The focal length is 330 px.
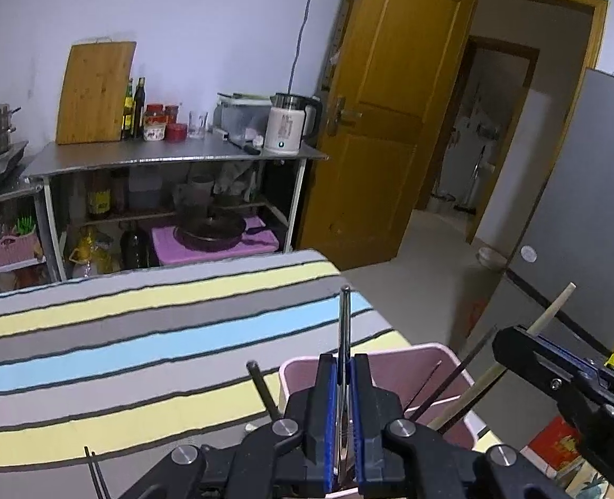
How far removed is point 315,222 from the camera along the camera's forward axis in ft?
5.338

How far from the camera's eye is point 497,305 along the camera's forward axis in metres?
0.986

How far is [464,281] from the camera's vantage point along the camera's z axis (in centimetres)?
212.1

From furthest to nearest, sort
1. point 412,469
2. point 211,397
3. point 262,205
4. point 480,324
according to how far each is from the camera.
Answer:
point 262,205
point 480,324
point 211,397
point 412,469

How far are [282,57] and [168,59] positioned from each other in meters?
0.565

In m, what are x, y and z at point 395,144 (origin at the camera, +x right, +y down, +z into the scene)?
(0.462, -0.570, 1.636)

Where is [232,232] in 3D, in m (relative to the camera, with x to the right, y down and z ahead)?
(-0.310, -0.072, 1.327)

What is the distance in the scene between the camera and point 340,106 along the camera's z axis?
1338 mm

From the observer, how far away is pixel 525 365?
107 millimetres

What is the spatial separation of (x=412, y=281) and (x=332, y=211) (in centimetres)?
75.5

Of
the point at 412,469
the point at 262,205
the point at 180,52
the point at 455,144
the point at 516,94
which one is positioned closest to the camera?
the point at 412,469

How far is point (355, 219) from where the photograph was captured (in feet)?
5.812

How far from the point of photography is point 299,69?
1.509 m

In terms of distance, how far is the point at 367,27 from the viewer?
1.175m

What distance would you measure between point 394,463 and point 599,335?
105.3 cm

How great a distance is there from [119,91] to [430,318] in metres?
1.911

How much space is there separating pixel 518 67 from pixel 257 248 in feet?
9.556

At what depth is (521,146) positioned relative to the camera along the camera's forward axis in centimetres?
221.9

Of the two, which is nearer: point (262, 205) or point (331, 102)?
point (331, 102)

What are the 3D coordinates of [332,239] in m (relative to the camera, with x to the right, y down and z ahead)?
(0.136, -0.054, 1.750)

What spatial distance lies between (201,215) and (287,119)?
54.7 centimetres

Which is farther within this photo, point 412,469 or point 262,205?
point 262,205

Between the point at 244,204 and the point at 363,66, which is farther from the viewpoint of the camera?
the point at 244,204
